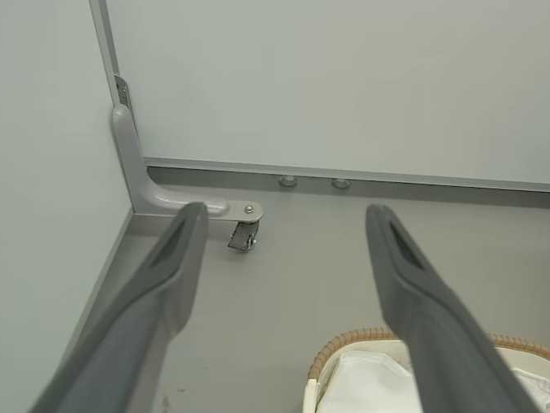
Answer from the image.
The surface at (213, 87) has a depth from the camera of 63.6 cm.
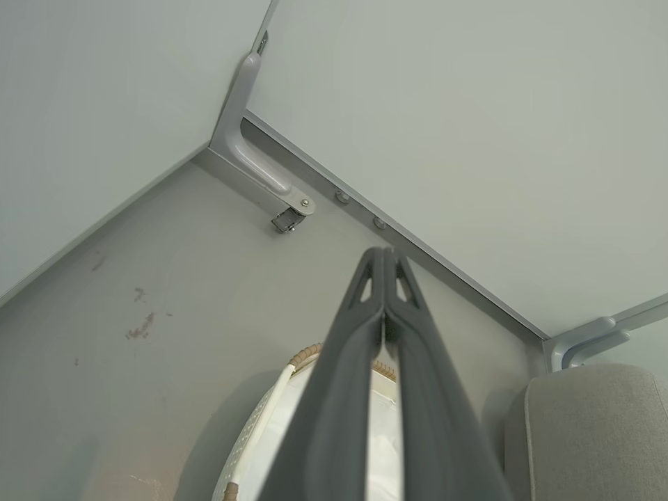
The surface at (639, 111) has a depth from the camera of 45.0 cm.
